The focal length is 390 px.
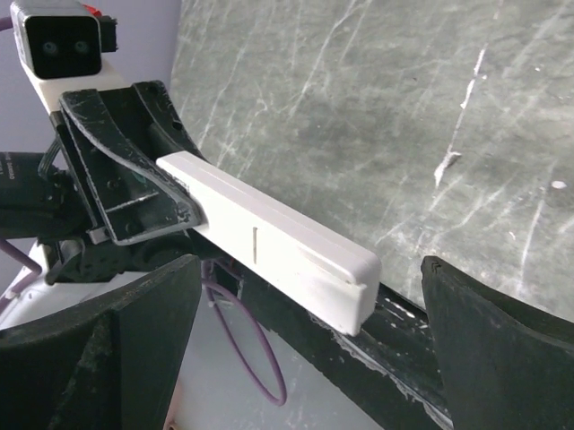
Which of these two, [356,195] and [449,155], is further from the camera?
[356,195]

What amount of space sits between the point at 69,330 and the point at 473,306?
0.088m

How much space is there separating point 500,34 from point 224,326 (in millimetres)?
467

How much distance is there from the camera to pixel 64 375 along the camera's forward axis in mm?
75

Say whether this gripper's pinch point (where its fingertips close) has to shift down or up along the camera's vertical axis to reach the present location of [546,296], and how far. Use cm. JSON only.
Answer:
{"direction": "down", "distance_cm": 4.0}

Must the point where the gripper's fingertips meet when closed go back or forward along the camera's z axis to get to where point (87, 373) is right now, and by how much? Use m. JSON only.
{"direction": "back", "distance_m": 0.067}

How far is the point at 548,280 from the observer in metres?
0.253

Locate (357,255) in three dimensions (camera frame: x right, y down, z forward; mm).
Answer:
(29, 17, 159)

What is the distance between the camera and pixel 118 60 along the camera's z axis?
63.7 centimetres

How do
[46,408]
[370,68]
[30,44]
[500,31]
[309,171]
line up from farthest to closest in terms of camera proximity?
[309,171], [370,68], [500,31], [30,44], [46,408]

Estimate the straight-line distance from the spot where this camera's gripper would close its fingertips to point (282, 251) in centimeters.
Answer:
3.0

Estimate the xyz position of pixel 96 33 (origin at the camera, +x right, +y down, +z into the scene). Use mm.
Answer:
(-125, -120, 267)

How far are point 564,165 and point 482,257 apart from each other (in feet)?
0.287

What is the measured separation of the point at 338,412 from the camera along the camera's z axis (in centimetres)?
39.9

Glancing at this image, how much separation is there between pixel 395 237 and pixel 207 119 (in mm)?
351

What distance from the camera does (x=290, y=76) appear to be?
0.442m

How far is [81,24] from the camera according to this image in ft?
0.851

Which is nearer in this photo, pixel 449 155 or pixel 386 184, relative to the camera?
pixel 449 155

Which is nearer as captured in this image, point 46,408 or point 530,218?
point 46,408

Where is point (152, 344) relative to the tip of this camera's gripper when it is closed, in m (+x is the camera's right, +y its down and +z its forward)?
(-0.045, 0.017, -0.039)

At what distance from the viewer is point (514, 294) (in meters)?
0.271

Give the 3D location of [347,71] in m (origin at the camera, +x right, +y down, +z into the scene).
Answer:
(0.060, -0.142, 0.379)

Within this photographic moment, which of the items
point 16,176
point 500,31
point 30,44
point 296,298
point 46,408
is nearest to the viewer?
point 46,408

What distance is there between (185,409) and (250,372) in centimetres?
22.1

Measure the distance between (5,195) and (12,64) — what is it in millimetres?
366

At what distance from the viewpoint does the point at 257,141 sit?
0.490m

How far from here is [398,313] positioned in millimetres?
345
